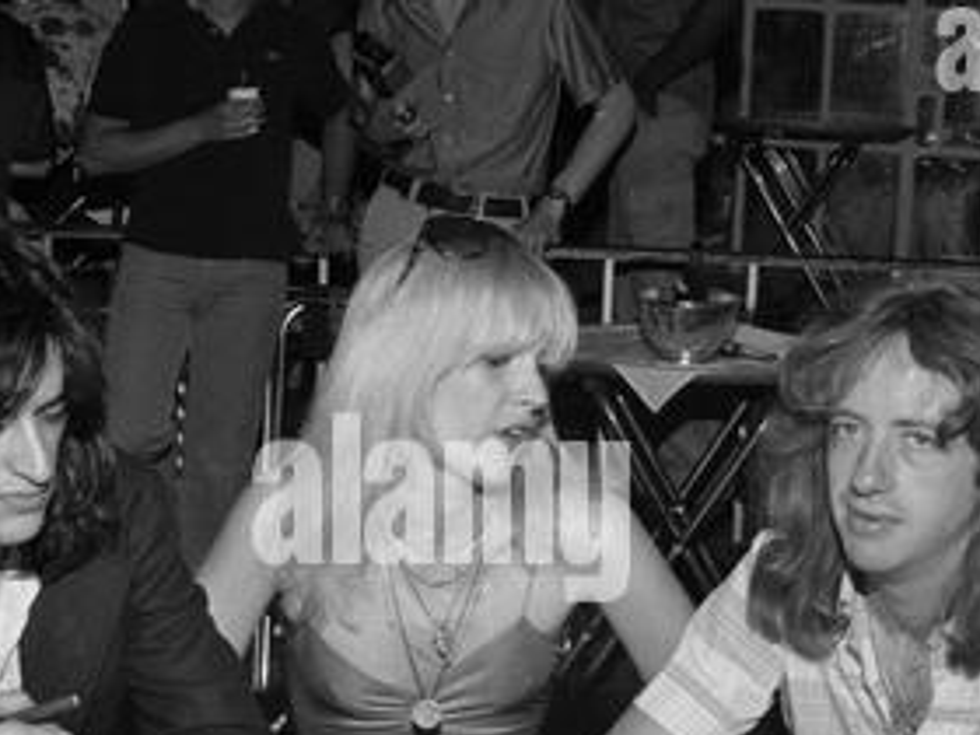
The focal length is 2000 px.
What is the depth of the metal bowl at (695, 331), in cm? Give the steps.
Edges: (637, 323), (739, 323)
Actual size: about 24.0 cm
Apparent size = 739 - 637 = 102 px
Distance from the camera = focal length * actual size / apparent size = 2000 * 24.0 / 102 = 470.6 cm
